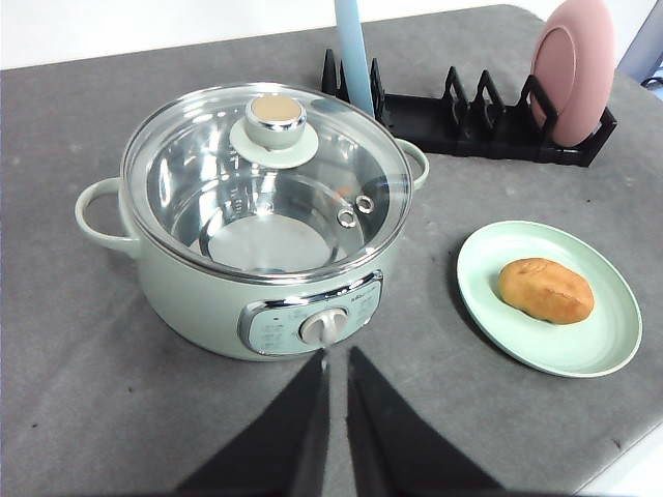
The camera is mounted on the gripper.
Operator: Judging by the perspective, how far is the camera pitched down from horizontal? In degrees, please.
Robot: 49
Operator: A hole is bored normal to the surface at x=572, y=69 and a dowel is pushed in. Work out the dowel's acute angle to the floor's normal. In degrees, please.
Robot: 81
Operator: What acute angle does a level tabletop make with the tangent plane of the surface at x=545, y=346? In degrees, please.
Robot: 2
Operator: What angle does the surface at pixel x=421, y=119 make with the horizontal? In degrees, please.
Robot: 1
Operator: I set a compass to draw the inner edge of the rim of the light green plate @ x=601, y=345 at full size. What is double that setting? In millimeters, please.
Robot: 190
